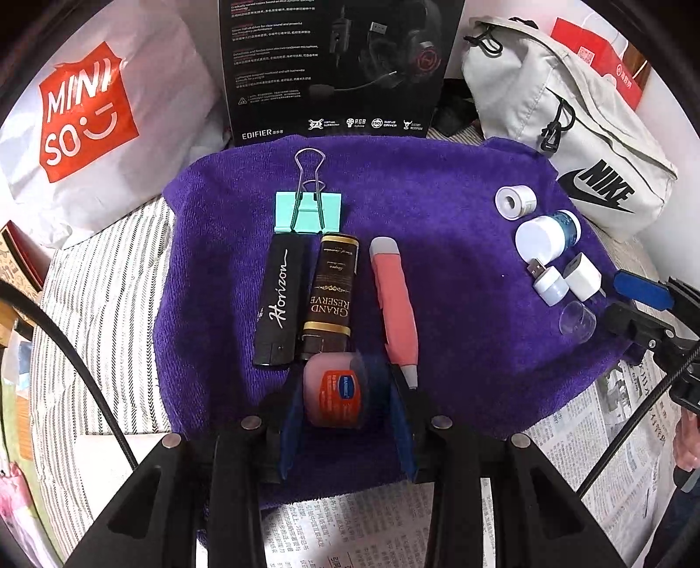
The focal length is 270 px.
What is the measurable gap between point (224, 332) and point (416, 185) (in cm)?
17.8

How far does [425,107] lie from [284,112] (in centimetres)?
14.6

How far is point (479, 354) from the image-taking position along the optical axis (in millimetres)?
138

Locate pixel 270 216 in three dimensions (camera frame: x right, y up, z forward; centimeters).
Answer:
(-5.1, 5.8, 16.9)

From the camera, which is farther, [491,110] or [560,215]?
[491,110]

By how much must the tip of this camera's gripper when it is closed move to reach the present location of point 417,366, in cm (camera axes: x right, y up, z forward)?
(3.7, 0.2, 0.2)

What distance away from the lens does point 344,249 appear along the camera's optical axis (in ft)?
0.499

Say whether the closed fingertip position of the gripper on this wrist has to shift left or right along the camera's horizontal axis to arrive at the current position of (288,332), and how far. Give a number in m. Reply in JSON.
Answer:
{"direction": "left", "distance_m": 0.027}

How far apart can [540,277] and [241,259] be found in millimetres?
201

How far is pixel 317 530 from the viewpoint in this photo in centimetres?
9.4

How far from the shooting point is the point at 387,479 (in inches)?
3.88

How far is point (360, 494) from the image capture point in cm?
10.5

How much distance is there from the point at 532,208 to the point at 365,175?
5.90 inches

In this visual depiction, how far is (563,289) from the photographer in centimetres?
14.5

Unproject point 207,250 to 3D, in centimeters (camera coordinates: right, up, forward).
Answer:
(-7.7, 2.9, 13.3)

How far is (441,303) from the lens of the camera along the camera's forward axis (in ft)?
0.496

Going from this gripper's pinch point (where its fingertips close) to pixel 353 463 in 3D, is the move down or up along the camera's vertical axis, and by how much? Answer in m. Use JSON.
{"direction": "down", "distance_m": 0.036}

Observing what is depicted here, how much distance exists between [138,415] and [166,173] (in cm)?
18.5

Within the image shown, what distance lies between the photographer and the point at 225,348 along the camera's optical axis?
11.9 centimetres

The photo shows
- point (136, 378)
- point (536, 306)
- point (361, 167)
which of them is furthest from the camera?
point (361, 167)

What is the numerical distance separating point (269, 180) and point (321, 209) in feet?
0.161

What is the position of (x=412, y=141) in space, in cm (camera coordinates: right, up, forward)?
(5.3, 12.9, 18.3)

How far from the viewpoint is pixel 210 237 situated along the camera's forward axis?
0.449 ft

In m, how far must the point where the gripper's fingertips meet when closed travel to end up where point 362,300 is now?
0.041

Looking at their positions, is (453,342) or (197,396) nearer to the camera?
(197,396)

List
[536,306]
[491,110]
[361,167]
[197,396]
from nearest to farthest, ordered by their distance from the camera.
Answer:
1. [197,396]
2. [536,306]
3. [361,167]
4. [491,110]

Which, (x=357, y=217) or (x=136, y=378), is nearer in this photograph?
(x=136, y=378)
